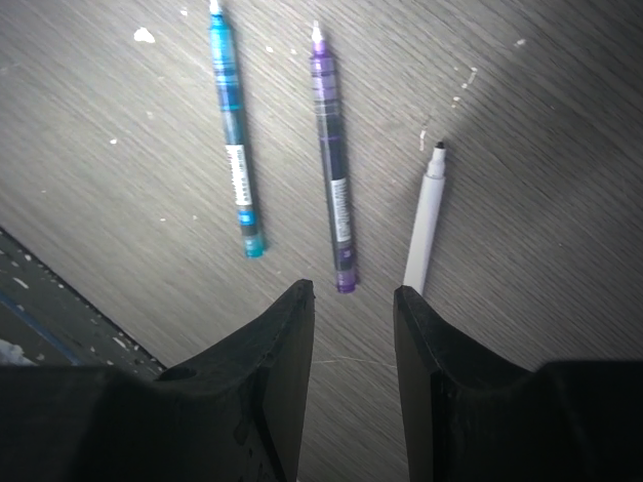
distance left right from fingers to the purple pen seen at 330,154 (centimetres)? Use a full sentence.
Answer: To line the gripper up with the purple pen seen at 330,154, it needs to move 1.0 cm left.
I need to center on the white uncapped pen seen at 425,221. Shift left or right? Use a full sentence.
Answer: With the gripper as reference, the white uncapped pen seen at 425,221 sits to the right.
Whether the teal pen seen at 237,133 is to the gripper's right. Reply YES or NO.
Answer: NO.
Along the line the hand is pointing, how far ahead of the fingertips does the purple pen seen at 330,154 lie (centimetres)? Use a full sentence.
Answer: The forward distance from the fingertips along the approach axis to the purple pen seen at 330,154 is 7.2 cm.
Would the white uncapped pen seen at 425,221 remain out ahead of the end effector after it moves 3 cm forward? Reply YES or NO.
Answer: YES.
